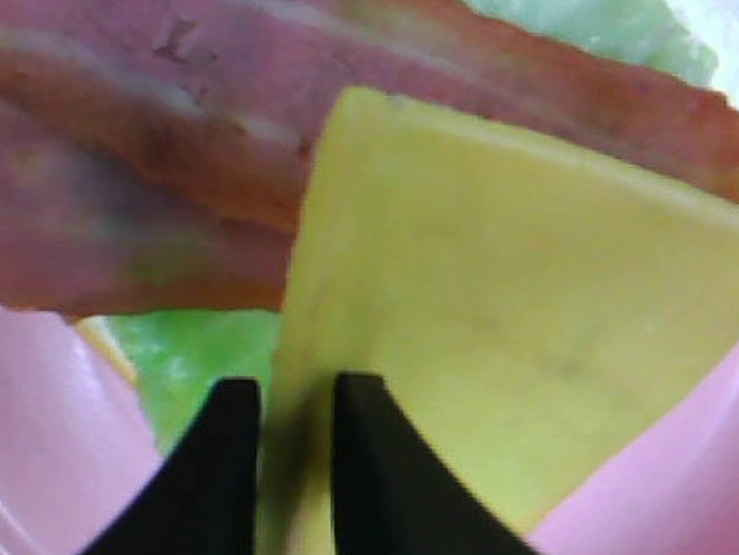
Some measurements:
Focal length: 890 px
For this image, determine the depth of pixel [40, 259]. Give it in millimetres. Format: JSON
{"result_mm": 134}

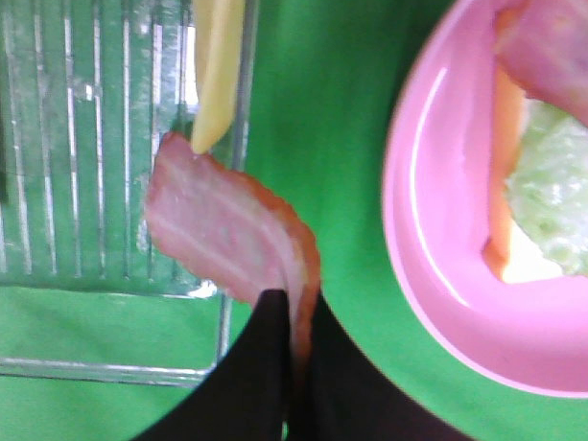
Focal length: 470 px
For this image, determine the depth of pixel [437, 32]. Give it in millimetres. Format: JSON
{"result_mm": 149}

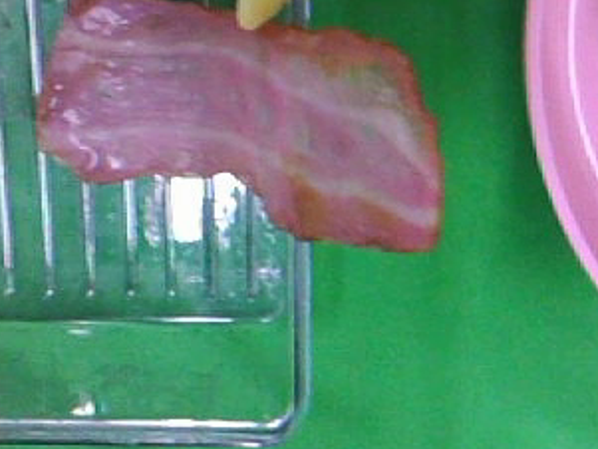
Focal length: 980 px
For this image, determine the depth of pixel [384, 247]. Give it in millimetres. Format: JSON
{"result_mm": 190}

